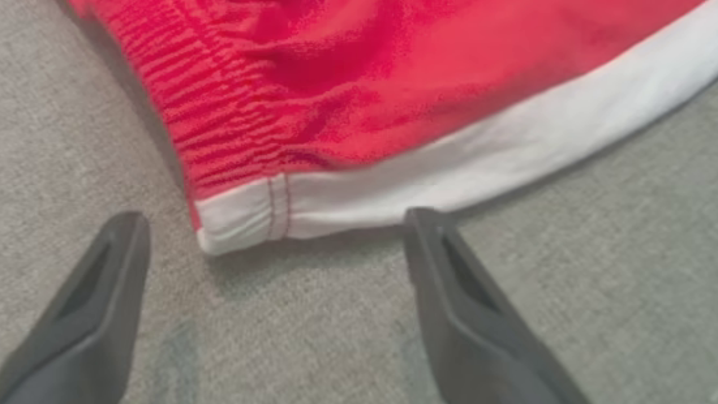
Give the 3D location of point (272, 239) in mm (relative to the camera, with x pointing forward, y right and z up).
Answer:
(123, -17, -7)

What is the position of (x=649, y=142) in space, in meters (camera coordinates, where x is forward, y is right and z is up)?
(0.156, 0.067, 0.014)

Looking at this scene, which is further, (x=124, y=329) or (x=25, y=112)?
(x=25, y=112)

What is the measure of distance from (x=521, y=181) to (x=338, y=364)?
0.057m

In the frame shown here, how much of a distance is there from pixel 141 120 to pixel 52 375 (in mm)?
87

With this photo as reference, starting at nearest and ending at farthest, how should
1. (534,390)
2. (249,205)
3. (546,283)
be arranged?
(534,390)
(249,205)
(546,283)

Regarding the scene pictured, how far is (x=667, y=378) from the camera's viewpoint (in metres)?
0.138

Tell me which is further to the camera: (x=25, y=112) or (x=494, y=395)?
(x=25, y=112)

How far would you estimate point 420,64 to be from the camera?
0.141 m

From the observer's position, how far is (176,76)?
0.398 ft

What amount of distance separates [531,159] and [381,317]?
48 mm

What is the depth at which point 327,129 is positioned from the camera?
0.126 m

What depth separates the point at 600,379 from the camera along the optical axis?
134 millimetres

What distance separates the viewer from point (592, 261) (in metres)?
0.142

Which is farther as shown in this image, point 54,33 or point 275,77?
point 54,33

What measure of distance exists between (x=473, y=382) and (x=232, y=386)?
0.181ft

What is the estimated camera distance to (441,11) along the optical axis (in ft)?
0.506

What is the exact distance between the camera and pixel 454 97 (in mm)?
134

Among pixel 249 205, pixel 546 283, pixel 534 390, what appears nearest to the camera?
pixel 534 390

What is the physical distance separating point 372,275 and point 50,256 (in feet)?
0.215

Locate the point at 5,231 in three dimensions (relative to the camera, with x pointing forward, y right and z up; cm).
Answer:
(12.7, -7.4, -0.6)

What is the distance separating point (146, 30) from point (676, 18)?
13.0 cm

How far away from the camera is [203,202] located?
111mm
